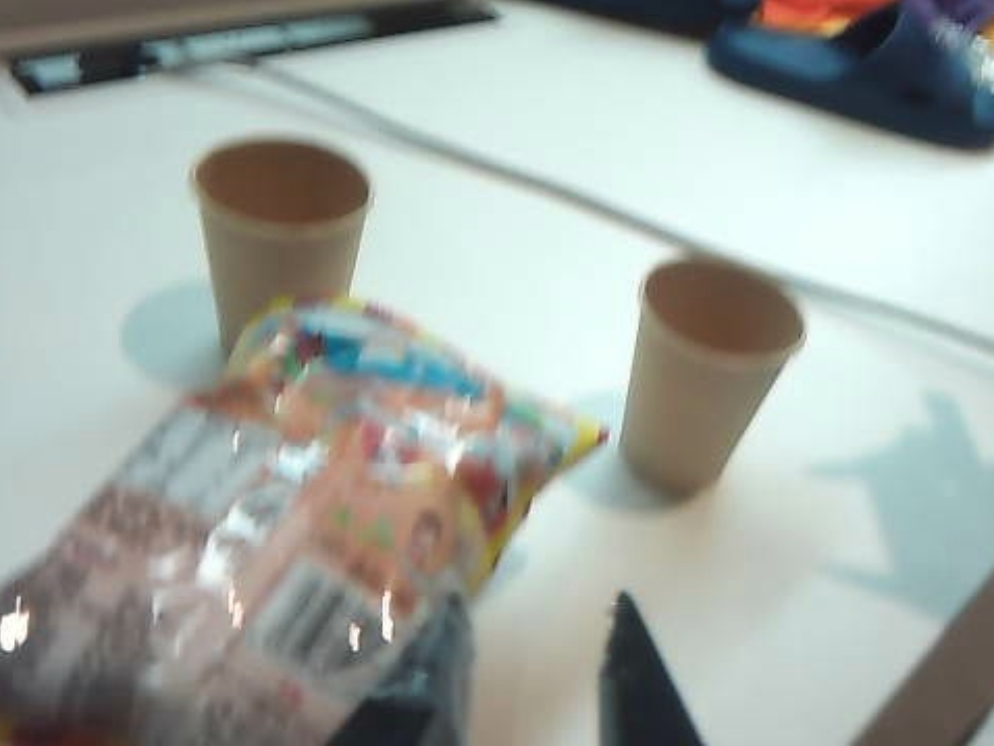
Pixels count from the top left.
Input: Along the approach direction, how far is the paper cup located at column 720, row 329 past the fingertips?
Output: about 31.5 cm
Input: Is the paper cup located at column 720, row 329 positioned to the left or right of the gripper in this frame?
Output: right
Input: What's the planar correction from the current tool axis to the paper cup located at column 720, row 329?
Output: right 5.0 cm, down 17.4 cm
